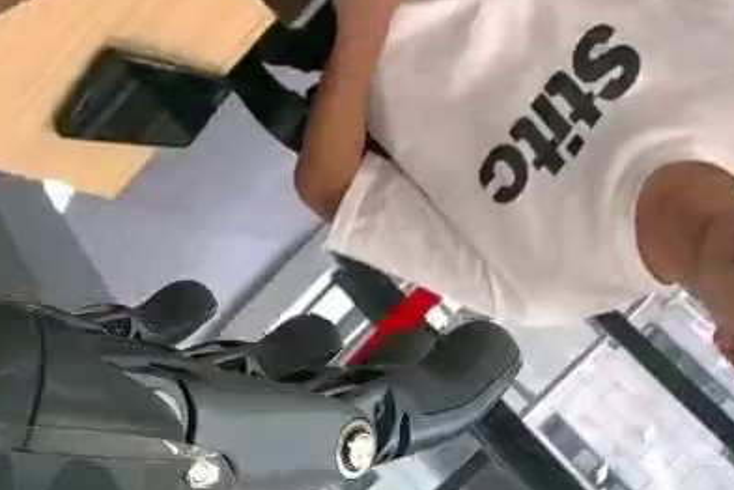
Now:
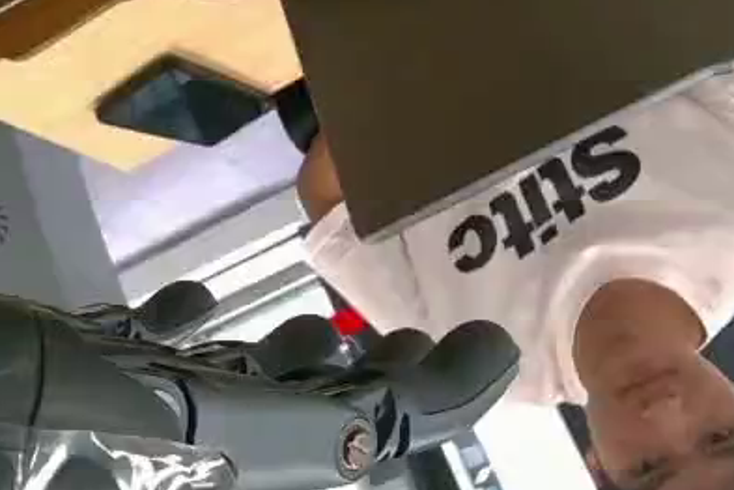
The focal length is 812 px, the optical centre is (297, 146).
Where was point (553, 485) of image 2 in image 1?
[671, 468]
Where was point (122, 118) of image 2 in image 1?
[84, 127]
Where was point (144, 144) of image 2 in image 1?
[119, 160]
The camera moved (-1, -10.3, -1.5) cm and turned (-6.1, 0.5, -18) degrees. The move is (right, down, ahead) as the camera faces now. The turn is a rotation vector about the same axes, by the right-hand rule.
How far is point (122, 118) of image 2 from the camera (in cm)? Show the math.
Same point in image 1: (84, 127)
Lens distortion: small
With the camera's turn undone = (84, 127) rotated by (6.1, -0.5, 18) degrees = (104, -26)
Parallax in y = -26 - 118 = -144 px
Pixels from centre = -26 - 146 = -172 px
Depth = (focal length · move down - pixels from centre · move ahead) / parallax = (812 · (-10.3) - (-172) · (-1.5)) / (-144) = (-8363.6 - 258) / (-144) = -8621.6 / (-144) = 59.9 cm
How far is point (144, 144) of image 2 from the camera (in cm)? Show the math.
Same point in image 1: (119, 160)
Lens distortion: small
With the camera's turn undone = (119, 160) rotated by (6.1, -0.5, 18) degrees = (128, 17)
Parallax in y = 17 - 144 = -127 px
Pixels from centre = 17 - 146 = -129 px
Depth = (focal length · move down - pixels from centre · move ahead) / parallax = (812 · (-10.3) - (-129) · (-1.5)) / (-127) = (-8363.6 - 193.5) / (-127) = -8557.1 / (-127) = 67.4 cm
